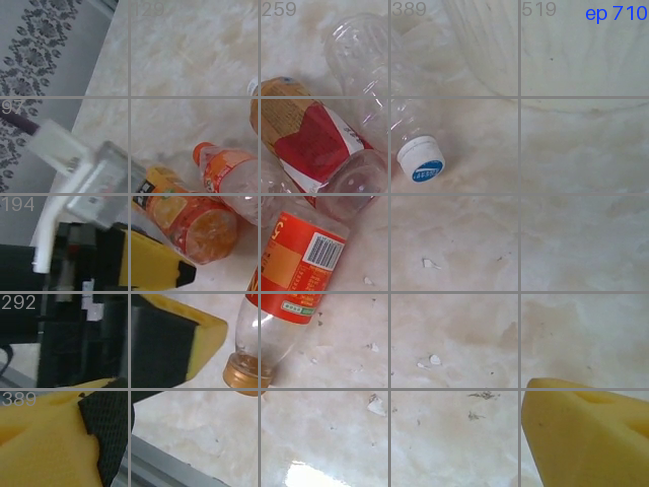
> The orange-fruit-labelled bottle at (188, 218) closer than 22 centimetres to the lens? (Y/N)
N.
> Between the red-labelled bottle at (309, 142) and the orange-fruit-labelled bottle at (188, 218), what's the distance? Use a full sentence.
From the red-labelled bottle at (309, 142) to the orange-fruit-labelled bottle at (188, 218) it is 14.1 centimetres.
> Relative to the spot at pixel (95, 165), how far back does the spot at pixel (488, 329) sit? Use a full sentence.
The front-to-back separation from the spot at pixel (95, 165) back to the spot at pixel (488, 329) is 7.1 centimetres.
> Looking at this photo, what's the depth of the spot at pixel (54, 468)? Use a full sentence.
The depth at the spot at pixel (54, 468) is 6.9 centimetres.
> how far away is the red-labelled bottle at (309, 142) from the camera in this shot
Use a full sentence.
From where the picture was taken, the red-labelled bottle at (309, 142) is about 31.6 centimetres away.
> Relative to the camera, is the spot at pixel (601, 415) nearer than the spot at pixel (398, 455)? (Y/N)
Y.
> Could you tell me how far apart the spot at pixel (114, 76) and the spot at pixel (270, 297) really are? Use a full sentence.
The 3D distance between the spot at pixel (114, 76) and the spot at pixel (270, 297) comes to 58.1 centimetres.
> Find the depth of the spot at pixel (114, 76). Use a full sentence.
The spot at pixel (114, 76) sits 66.7 centimetres from the camera.
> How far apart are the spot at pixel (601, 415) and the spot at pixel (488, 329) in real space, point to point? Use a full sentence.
The spot at pixel (601, 415) and the spot at pixel (488, 329) sit about 21.6 centimetres from each other.
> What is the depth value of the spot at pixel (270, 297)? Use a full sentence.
The depth of the spot at pixel (270, 297) is 30.4 centimetres.
